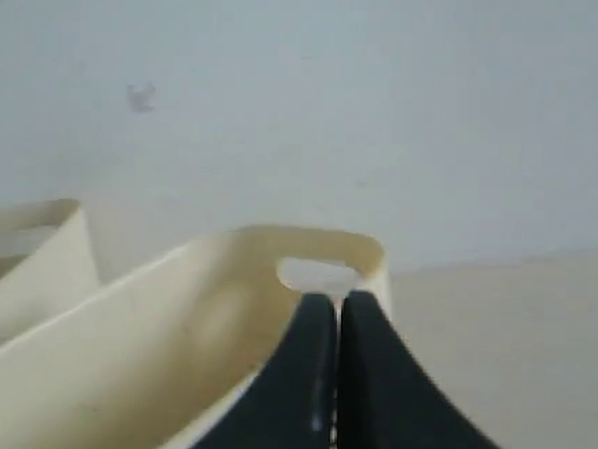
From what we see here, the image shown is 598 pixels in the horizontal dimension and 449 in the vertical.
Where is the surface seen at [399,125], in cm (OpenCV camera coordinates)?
(9.5, -9.3, 63.0)

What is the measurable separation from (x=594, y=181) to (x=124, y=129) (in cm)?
45.4

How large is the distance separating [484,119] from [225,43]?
0.250 meters

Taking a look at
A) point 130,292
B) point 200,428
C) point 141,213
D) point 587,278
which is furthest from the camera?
point 141,213

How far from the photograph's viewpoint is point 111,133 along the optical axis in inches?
26.97

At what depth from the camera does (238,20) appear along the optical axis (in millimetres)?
616

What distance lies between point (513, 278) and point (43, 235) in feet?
1.562

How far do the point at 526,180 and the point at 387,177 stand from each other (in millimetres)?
131

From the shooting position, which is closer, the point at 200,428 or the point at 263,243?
the point at 200,428

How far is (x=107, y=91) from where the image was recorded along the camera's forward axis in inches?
26.34

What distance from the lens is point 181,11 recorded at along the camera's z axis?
24.53 inches

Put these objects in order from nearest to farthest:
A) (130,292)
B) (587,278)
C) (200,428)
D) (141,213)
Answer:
(200,428) < (130,292) < (587,278) < (141,213)

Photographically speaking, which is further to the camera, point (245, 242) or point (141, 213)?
point (141, 213)

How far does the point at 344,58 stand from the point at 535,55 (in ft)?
0.558

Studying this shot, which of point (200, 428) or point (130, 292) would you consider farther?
point (130, 292)

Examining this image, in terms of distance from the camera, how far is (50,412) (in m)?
0.447

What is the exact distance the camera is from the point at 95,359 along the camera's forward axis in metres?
0.466

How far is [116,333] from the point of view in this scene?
0.475 meters

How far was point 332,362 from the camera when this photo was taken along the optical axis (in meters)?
0.093

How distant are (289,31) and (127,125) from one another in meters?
0.190

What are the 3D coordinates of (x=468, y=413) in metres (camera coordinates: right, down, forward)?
(0.117, 0.129, 0.477)

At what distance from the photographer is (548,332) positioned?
53.7cm

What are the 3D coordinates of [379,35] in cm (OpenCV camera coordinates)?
(7.2, -17.0, 59.8)
